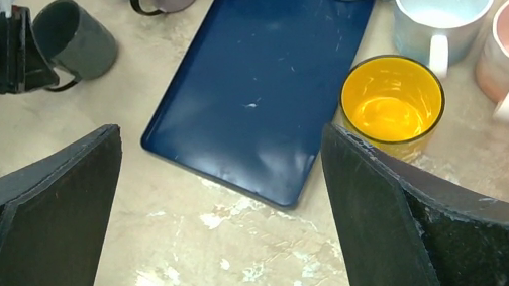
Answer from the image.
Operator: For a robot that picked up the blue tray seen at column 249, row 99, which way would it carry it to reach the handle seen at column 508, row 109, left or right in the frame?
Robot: right
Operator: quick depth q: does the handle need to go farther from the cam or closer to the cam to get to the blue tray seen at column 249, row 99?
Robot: farther
